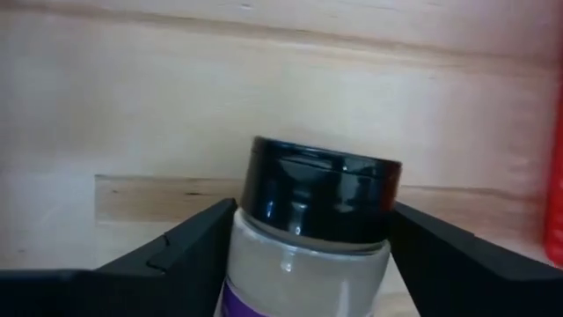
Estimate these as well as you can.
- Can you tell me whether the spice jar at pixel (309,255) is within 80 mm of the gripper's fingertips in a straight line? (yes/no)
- yes
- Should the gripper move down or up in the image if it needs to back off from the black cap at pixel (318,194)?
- down
